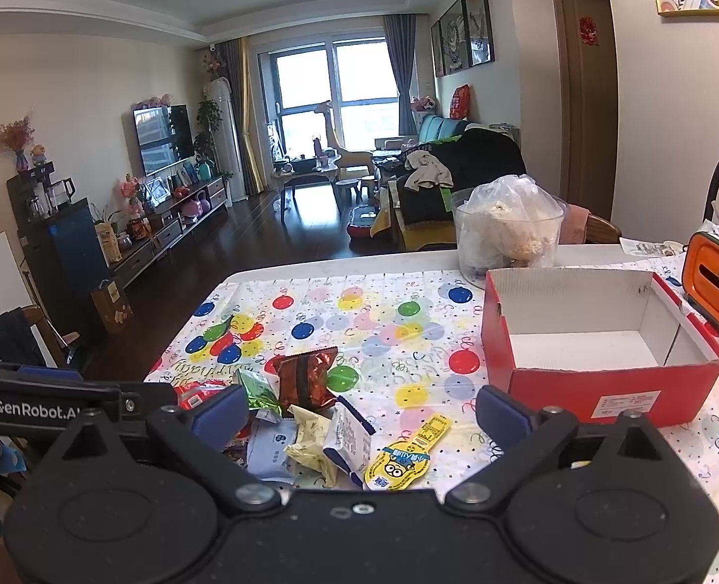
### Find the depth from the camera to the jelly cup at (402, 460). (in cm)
34.8 cm

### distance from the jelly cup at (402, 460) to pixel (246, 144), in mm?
5009 mm

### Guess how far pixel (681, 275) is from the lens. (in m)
0.581 m

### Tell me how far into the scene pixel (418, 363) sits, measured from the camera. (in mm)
494 mm

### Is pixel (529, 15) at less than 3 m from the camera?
yes

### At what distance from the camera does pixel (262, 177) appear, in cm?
490.1 cm

